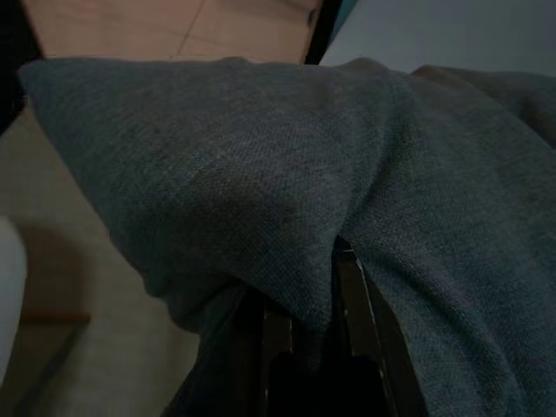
The direct distance between the spot at [140, 111] and the grey fabric at [287, 199] works out to 0.053m.
In this image, the depth of the spot at [268, 321] is roughly 0.072m.
The depth of the spot at [354, 204] exceeds that of the spot at [315, 347] by 0.025m.
Between the spot at [315, 347] and the spot at [62, 292], the distance is 0.878m.
The estimated depth of the grey fabric at [287, 199] from the camera is 0.076m.
The spot at [369, 187] has a depth from the camera of 0.104m.
Of the spot at [140, 111] and the spot at [256, 216], the one in front from the camera's view is the spot at [256, 216].
From the viewpoint of this photo, the spot at [62, 292] is 0.783m away.
